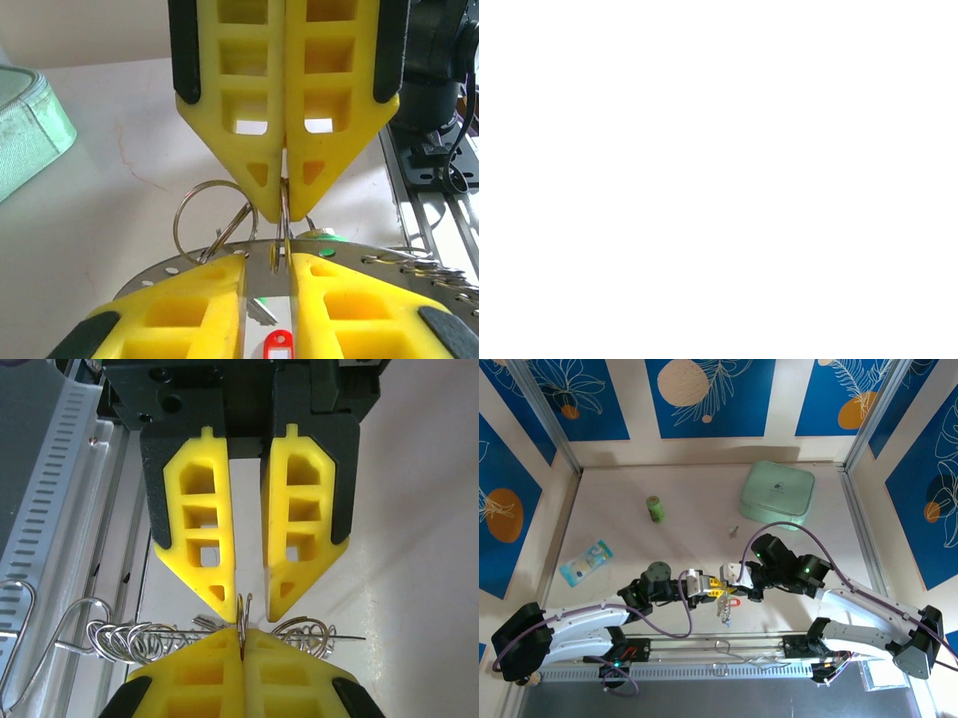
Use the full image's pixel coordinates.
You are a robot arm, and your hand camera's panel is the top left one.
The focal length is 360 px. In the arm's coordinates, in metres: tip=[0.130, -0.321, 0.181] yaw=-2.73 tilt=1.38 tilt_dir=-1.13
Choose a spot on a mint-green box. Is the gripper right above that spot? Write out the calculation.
Mint-green box: pixel (5, 139)
Going straight down, the gripper lands at: (269, 281)
Gap right in the image ≈ -0.291 m
Gap up in the image ≈ 0.244 m
Image right, in the arm's axes = (cos(yaw), sin(yaw)) = (cos(-2.73), sin(-2.73)) = (-0.916, -0.400)
Image up, in the arm's axes = (-sin(yaw), cos(yaw)) = (0.400, -0.916)
Move = gap right · image right + gap up · image up = -0.291 · (-0.916, -0.400) + 0.244 · (0.400, -0.916) = (0.364, -0.107) m
Target = tip + move = (0.130, -0.321) + (0.364, -0.107) = (0.494, -0.428) m
Length of the move = √(0.364² + (-0.107)²) = 0.379 m
Lined up (within 0.02 m)? 0.379 ≥ 0.02, so no
